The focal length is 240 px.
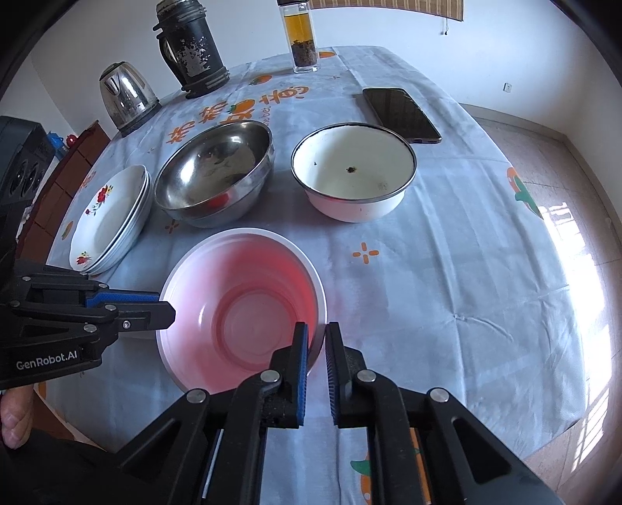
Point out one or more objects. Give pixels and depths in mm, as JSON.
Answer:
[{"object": "bench", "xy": [447, 272], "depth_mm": 174}]

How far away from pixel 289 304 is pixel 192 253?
0.262 ft

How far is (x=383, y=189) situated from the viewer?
0.716ft

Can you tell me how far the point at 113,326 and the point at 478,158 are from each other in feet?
1.24

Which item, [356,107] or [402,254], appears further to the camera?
[356,107]

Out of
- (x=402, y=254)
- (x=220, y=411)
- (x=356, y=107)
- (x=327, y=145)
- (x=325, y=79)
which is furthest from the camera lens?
(x=325, y=79)

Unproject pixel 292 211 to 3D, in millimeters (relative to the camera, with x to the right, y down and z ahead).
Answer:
(-20, -53, 221)

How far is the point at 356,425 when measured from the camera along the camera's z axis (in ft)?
0.22

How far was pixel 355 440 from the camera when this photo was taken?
0.13 meters

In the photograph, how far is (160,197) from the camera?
188mm

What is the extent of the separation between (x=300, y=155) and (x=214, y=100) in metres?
0.40

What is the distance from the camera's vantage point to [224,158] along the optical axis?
0.23 metres

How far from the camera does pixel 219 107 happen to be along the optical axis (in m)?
0.37

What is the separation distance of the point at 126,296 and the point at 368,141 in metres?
0.24

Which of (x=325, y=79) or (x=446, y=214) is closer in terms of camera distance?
(x=446, y=214)

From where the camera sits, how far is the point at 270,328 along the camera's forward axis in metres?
0.17

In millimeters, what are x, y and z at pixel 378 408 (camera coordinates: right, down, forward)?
(20, 43, 62)

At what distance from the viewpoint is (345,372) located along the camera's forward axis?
82 mm
